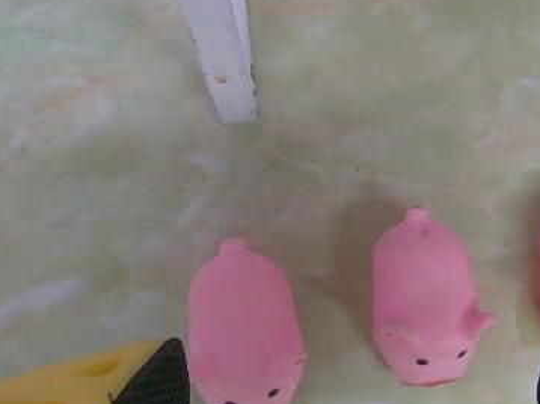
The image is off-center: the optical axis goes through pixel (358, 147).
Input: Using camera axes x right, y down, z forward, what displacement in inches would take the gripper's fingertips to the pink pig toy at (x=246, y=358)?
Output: (-1.2, 1.0, 2.2)
